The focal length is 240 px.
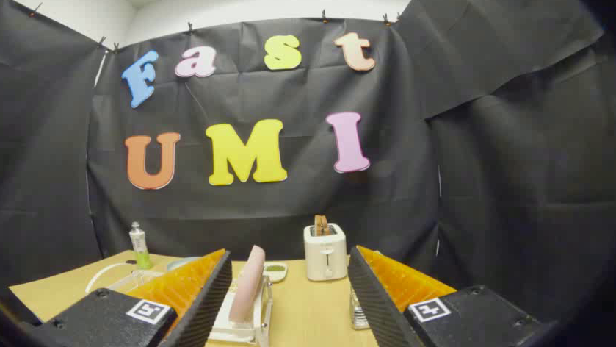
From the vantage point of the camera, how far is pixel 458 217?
86.6 centimetres

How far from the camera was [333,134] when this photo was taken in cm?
104.2

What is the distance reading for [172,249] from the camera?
3.056 ft

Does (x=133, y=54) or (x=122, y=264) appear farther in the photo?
(x=133, y=54)

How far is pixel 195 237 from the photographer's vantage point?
948mm

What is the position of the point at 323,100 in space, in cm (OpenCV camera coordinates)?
(7.6, -38.9, 105.7)

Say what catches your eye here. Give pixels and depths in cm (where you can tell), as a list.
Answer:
- pink sausage (248, 284)
- small bottle (139, 247): 65.5 cm
- small basket (359, 316)
- white dish rack (244, 330): 29.5 cm
- small green dish (274, 269): 73.5 cm
- white toaster (324, 251): 64.7 cm

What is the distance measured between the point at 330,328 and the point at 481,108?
3.044ft

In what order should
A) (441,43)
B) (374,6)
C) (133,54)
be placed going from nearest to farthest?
(441,43) < (133,54) < (374,6)

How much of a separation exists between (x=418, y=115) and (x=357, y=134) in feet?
1.157

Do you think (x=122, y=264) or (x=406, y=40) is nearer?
(x=122, y=264)

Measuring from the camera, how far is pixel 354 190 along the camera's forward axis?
1032mm

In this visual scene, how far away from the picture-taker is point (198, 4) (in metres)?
1.172

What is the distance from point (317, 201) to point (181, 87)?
0.915 m

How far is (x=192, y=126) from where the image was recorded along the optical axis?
38.90 inches

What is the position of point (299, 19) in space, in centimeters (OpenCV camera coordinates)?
(-3.3, -101.9, 109.3)

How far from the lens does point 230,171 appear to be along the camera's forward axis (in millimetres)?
994

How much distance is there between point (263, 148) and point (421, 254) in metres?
0.949
